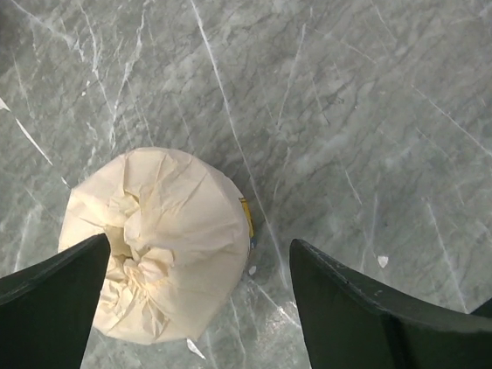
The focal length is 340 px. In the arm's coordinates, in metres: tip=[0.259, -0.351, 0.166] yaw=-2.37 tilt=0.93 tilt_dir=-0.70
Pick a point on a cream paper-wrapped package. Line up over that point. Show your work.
Cream paper-wrapped package: pixel (170, 214)
Spot straight below the gripper: (208, 240)
Gap right in the picture ≈ -0.019 m
Gap up in the picture ≈ 0.013 m
Picture right, in the arm's axes = (cos(yaw), sin(yaw)) = (cos(-2.37), sin(-2.37)) = (-0.717, -0.697)
Picture up, in the arm's axes = (-sin(yaw), cos(yaw)) = (0.697, -0.717)
Move = gap right × picture right + gap up × picture up = -0.019 × (-0.717, -0.697) + 0.013 × (0.697, -0.717) = (0.023, 0.004) m
Goal = tip + move = (0.259, -0.351) + (0.023, 0.004) = (0.282, -0.347) m
Length of the move = √(0.023² + 0.004²) = 0.023 m
Lined up before moving (within 0.02 m)? 0.023 ≥ 0.02, so no
